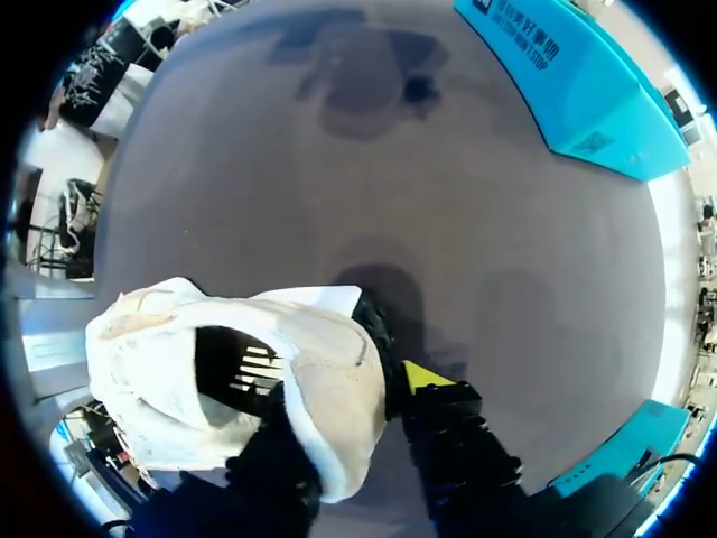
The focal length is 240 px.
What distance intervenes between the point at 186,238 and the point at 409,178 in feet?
0.664

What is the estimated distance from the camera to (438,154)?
16.8 centimetres

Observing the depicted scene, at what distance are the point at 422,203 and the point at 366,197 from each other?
0.041 meters

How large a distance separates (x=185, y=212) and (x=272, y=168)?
100 mm

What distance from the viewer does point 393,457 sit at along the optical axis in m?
0.156

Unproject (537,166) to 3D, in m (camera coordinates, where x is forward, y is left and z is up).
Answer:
(0.168, -0.155, 0.104)

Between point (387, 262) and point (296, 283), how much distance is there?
6.6 centimetres

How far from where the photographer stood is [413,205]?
165 millimetres

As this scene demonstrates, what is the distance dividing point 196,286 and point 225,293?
0.035 m

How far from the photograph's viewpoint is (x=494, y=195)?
0.545 feet

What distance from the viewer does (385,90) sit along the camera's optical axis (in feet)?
0.561

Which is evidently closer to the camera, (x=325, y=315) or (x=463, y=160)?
(x=325, y=315)

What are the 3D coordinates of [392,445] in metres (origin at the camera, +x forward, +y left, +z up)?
(0.156, -0.015, -0.139)

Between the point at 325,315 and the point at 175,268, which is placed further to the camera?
the point at 175,268

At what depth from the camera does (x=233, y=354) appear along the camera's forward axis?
117 millimetres

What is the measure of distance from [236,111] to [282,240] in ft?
0.541

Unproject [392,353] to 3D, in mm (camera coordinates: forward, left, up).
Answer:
(159, -13, -55)

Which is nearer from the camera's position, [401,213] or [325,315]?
[325,315]

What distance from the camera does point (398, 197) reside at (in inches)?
6.52

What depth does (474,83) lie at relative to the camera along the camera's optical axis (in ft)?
0.566

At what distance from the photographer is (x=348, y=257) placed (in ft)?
0.536
